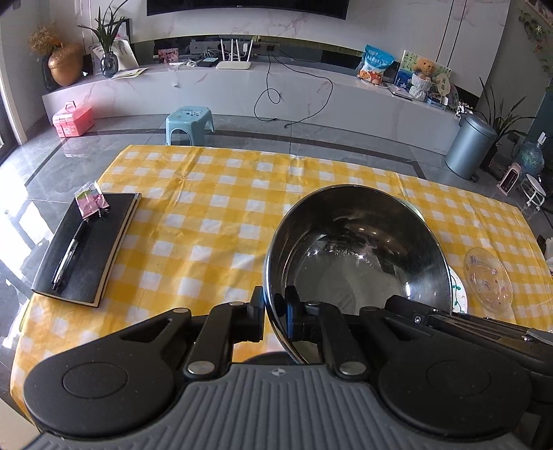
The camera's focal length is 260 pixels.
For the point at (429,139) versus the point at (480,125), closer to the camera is the point at (480,125).
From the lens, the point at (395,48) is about 4.0 ft away.
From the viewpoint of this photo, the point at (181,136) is 3.8 ft away.
